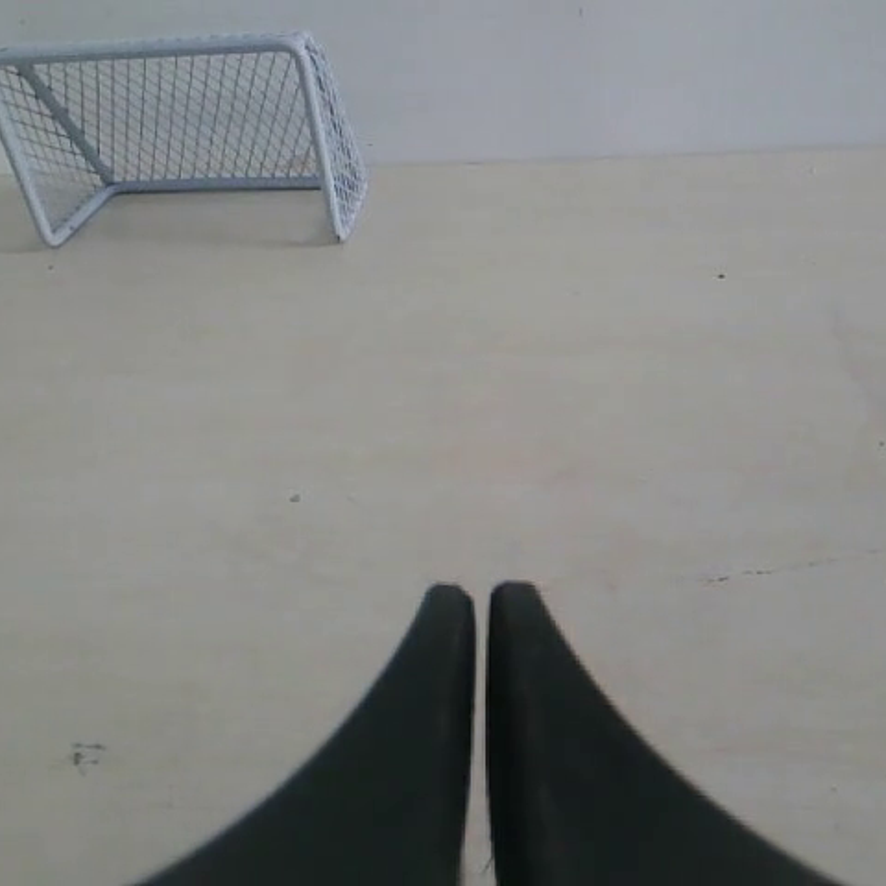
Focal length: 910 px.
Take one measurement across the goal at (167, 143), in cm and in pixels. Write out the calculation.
True span: about 21.7 cm
Edge pixels: (7, 153), (352, 133)
Span in the image = sqrt((352 - 7)^2 + (153 - 133)^2) = 346 px
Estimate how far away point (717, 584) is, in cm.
34.1
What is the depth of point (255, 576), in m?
0.363
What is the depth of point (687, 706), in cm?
30.1
